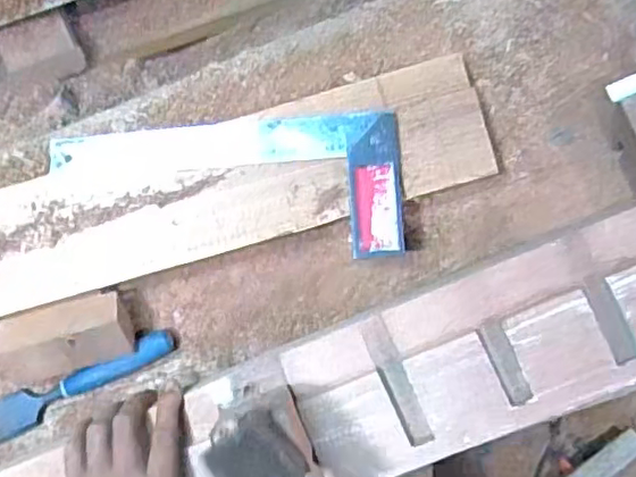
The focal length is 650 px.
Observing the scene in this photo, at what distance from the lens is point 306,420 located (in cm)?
48.8

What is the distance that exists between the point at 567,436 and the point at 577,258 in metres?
0.831

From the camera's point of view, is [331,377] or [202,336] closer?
[331,377]

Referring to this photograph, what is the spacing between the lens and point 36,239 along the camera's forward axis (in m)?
0.541

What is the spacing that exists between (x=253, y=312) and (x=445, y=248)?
0.184m

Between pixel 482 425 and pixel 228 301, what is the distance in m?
0.240

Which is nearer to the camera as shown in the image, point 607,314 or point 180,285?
point 607,314

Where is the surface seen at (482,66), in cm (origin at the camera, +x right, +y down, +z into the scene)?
(14.5, -15.4, 59.8)

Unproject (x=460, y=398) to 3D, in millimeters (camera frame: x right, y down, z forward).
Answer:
(101, 115, 486)

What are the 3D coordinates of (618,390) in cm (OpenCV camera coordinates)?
(21.0, 10.7, 49.1)

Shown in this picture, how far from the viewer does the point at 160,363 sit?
1.952 ft

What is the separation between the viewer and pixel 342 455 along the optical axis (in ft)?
1.610

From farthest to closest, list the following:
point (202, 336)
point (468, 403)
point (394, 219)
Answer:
point (202, 336) → point (394, 219) → point (468, 403)

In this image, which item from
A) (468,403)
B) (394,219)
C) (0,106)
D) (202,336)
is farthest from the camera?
(0,106)

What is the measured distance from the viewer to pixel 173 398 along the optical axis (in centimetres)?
49.0

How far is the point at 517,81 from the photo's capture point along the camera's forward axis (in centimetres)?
60.0

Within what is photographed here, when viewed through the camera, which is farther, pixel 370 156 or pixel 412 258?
pixel 412 258

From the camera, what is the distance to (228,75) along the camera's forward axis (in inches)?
23.53

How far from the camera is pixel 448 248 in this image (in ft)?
1.980

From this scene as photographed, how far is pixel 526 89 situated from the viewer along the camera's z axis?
0.600 meters

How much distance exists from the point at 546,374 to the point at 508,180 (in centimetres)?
18.9

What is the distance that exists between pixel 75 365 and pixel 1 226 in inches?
5.52

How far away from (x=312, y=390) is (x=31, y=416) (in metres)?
0.286
